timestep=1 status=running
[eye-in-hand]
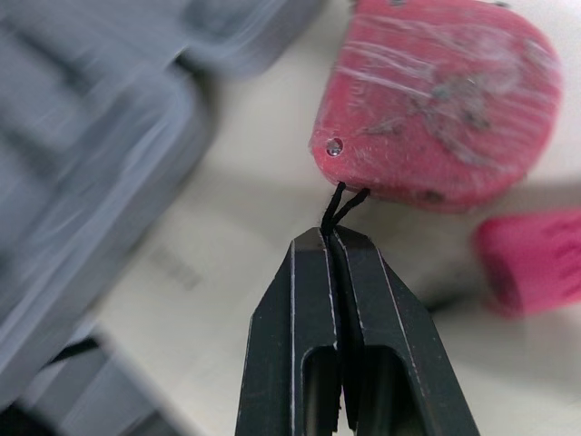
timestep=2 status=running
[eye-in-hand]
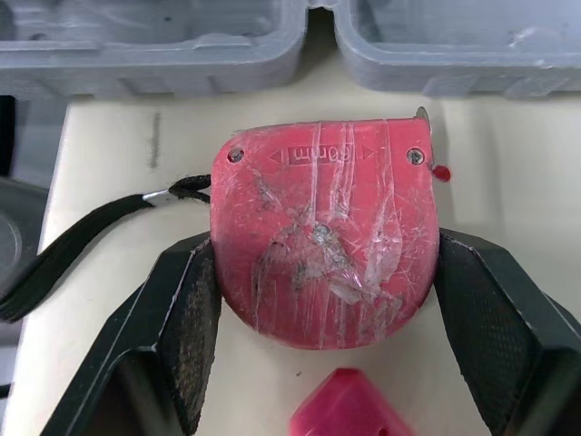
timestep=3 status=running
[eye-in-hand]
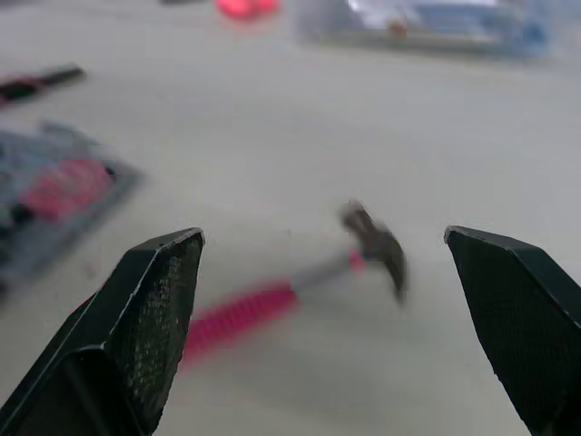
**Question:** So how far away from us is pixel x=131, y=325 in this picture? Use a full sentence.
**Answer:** Pixel x=131, y=325 lies at roughly 6.0cm from the camera.

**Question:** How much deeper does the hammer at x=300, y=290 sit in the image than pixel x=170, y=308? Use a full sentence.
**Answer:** The front-to-back separation from pixel x=170, y=308 back to the hammer at x=300, y=290 is 13.7cm.

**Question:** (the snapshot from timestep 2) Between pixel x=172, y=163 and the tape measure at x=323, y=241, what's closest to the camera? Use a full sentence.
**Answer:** Of the two, pixel x=172, y=163 and the tape measure at x=323, y=241, the one nearest the camera is the tape measure at x=323, y=241.

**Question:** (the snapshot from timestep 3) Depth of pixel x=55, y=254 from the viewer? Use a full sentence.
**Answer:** The estimated depth of pixel x=55, y=254 from the camera is 23.9cm.

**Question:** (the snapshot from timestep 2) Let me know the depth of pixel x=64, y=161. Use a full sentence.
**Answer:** Measured from the camera, pixel x=64, y=161 is 11.1cm away.

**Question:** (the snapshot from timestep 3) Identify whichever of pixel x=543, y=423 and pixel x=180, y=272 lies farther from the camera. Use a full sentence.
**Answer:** Between pixel x=180, y=272 and pixel x=543, y=423, the one that lies farther from the camera is pixel x=180, y=272.

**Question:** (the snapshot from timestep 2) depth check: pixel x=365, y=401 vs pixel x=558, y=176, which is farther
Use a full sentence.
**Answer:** Given pixel x=365, y=401 and pixel x=558, y=176, the farther one from the lens is pixel x=558, y=176.

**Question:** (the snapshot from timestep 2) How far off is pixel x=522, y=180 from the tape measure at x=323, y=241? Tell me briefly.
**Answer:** Straight-line distance, the tape measure at x=323, y=241 to pixel x=522, y=180: 6.9cm.

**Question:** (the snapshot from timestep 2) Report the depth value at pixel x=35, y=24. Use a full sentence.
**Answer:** Measured from the camera, pixel x=35, y=24 is 11.1cm away.

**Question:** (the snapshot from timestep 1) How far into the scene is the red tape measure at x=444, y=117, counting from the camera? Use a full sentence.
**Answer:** The red tape measure at x=444, y=117 is at a depth of 8.5cm.

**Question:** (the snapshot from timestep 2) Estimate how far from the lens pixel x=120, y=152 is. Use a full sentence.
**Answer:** In camera coordinates, pixel x=120, y=152 has a depth of 11.1cm.

